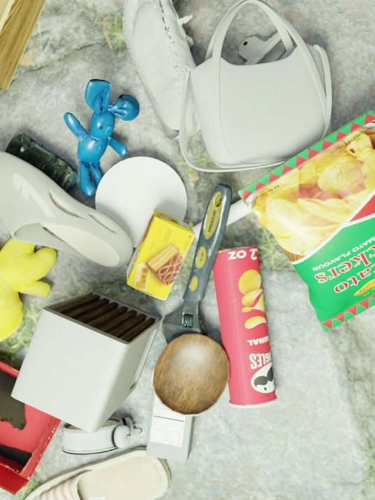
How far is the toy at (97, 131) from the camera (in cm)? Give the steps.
Opposite edges: (139, 104), (79, 184)
Actual span ≈ 14.7 cm
Span in the image = √((139 − 79)² + (184 − 104)²) = 100 px
Focal length ≈ 640 px
Depth = focal length × actual span / span in the image = 640 × 14.7 / 100 = 94.1 cm
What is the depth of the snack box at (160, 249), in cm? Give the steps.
Opposite edges: (174, 218), (140, 291)
Actual span ≈ 11.6 cm
Span in the image = √((174 − 140)² + (291 − 218)²) = 81 px
Depth = focal length × actual span / span in the image = 640 × 11.6 / 81 = 91.7 cm
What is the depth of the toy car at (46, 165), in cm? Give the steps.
Opposite edges: (10, 140), (76, 183)
Actual span ≈ 11.9 cm
Span in the image = √((76 − 10)² + (183 − 140)²) = 79 px
Depth = focal length × actual span / span in the image = 640 × 11.9 / 79 = 96.4 cm
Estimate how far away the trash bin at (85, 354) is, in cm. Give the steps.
Opposite edges: (107, 297), (59, 420)
Actual span ≈ 17.8 cm
Span in the image = √((107 − 59)² + (420 − 297)²) = 132 px
Depth = focal length × actual span / span in the image = 640 × 17.8 / 132 = 86.3 cm
